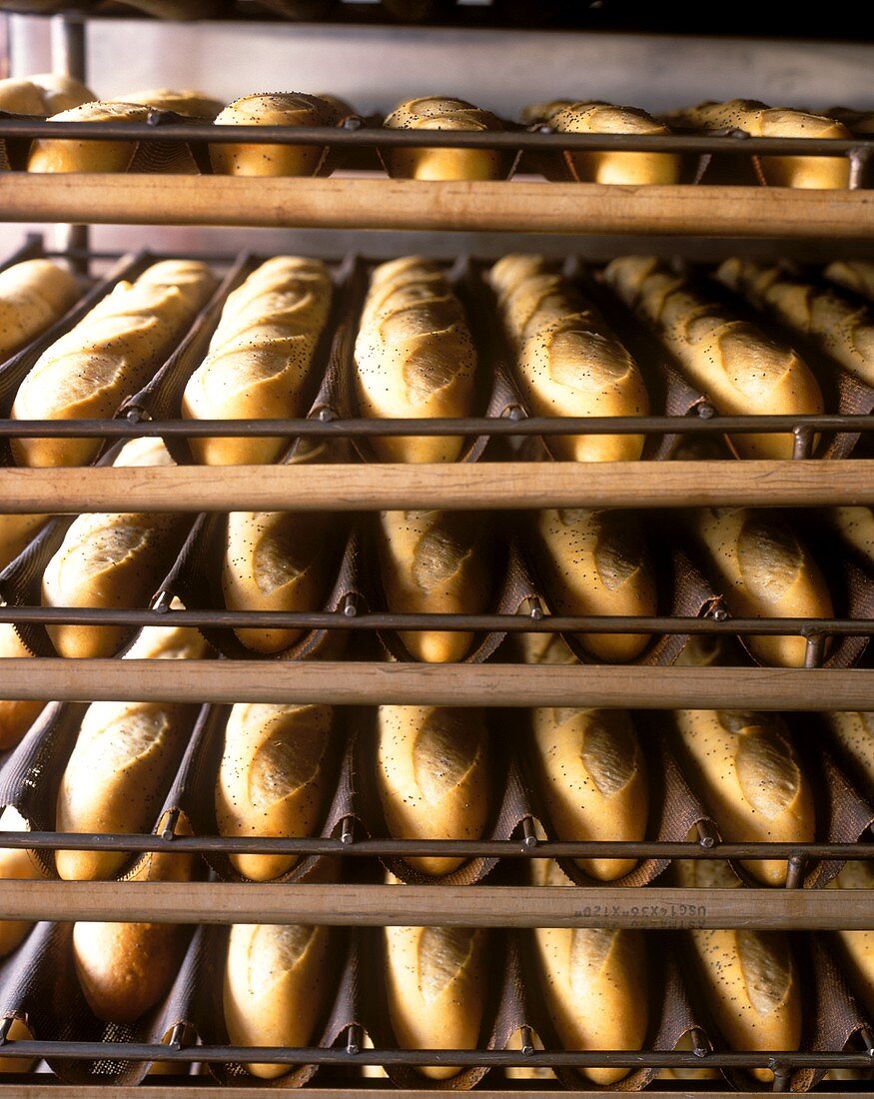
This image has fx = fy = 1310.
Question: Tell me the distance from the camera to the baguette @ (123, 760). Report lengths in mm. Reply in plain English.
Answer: I'd estimate 803 mm.

